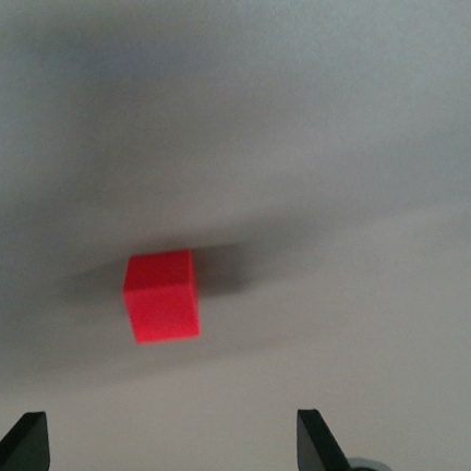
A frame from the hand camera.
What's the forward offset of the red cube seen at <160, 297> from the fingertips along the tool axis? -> 0.050 metres ahead.
